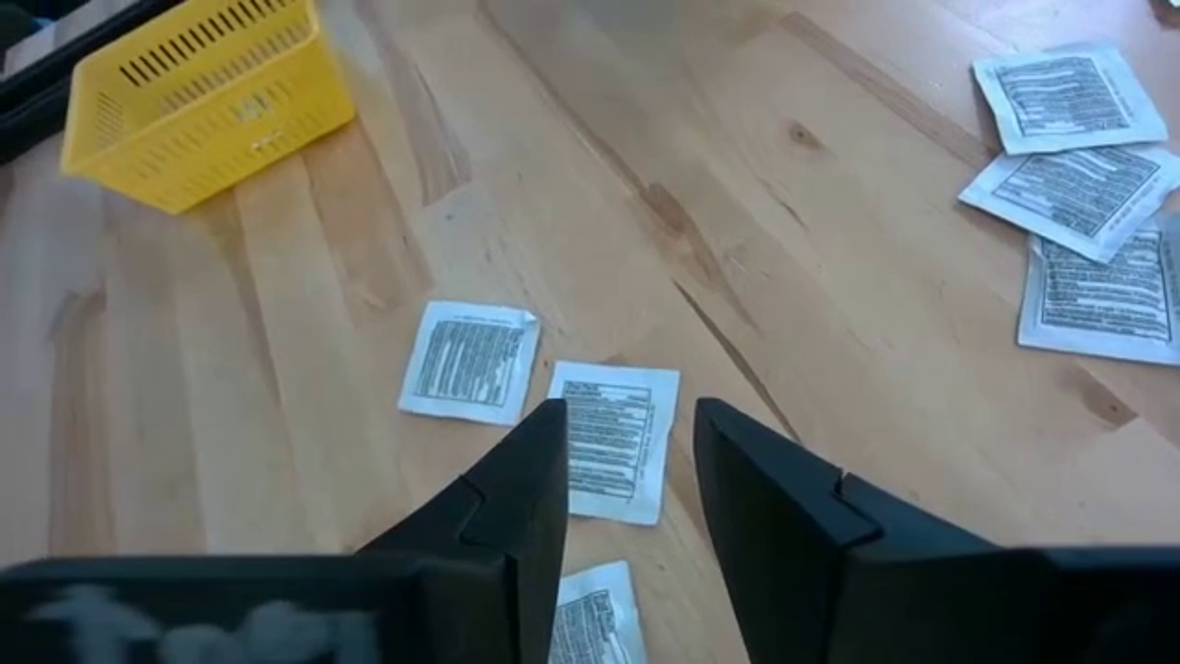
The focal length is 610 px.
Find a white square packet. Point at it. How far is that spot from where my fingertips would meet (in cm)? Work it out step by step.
Where the fingertips would meet: pixel (645, 433), depth: about 10.9 cm
White square packet: pixel (613, 443), depth: about 21.7 cm
Ahead = object depth - fingertip depth = 21.7 - 10.9 = 10.8 cm
Right of the fingertips: about -0.1 cm
Down from the fingertips: about 2.2 cm
Distance = sqrt(ahead^2 + right^2 + down^2) = sqrt(10.8^2 + (-0.1)^2 + 2.2^2) = 11.0 cm
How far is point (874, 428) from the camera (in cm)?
19.5
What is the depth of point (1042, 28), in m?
0.248
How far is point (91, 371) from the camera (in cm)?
31.3
